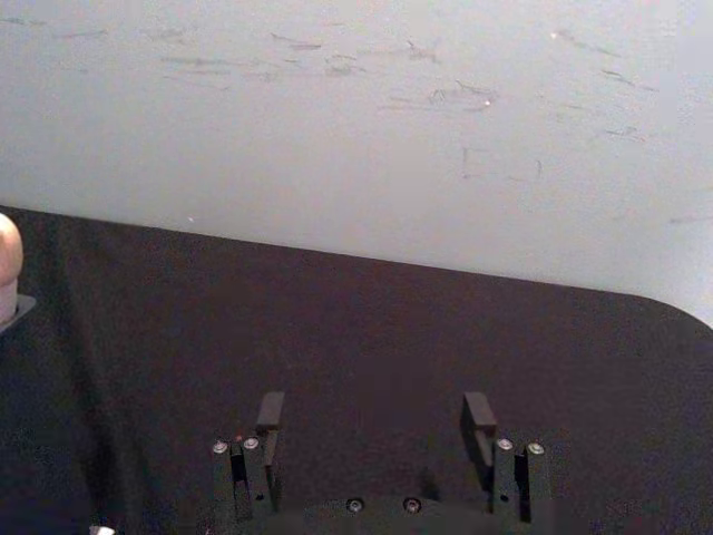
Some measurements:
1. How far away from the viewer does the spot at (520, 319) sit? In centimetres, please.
35.9 cm
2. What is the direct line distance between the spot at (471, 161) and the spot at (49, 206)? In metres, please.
0.428 m
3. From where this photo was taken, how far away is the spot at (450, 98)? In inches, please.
13.7 in
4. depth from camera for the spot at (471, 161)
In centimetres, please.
37.2 cm
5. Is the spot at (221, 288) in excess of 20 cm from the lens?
yes
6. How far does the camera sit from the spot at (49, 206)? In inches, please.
17.9 in
